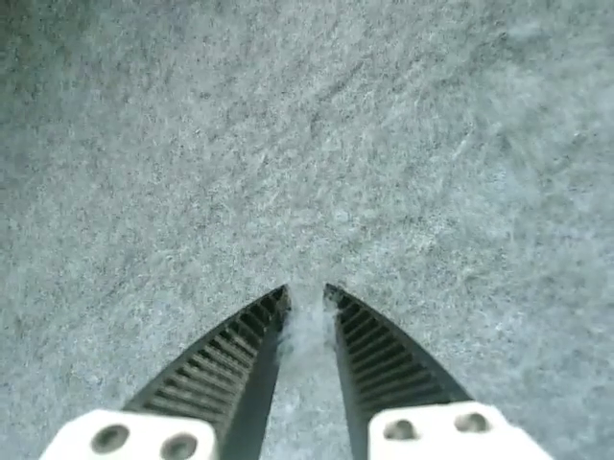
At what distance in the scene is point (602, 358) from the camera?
0.513 ft

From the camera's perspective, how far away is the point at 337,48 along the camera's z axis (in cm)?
19.7

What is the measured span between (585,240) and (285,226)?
4.79 inches

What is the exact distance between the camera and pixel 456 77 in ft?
0.579

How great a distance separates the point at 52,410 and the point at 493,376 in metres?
0.253

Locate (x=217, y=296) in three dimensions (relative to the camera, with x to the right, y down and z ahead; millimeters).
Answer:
(-46, 33, 220)

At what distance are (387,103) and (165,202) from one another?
12.6 cm

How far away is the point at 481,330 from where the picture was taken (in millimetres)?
172

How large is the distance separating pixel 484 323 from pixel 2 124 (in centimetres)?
31.5

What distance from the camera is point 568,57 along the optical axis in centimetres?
16.1

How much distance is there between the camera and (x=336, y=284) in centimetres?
19.5

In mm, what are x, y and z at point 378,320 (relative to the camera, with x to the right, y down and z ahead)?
(19, 24, 116)

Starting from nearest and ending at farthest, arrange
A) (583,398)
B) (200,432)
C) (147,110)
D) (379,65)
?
(200,432)
(583,398)
(379,65)
(147,110)

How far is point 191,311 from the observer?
0.741ft

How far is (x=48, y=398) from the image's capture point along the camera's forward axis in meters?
0.266

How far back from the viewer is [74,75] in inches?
10.29

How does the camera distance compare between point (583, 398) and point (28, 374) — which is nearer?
point (583, 398)

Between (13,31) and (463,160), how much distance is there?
0.299 meters

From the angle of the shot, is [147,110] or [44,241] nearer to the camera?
[147,110]

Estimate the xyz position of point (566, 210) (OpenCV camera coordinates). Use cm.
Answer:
(9.6, -0.8, 16.1)

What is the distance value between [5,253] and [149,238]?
121mm

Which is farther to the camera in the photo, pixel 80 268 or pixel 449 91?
pixel 80 268

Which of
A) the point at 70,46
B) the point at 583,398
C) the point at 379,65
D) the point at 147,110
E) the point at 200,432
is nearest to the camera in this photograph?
the point at 200,432
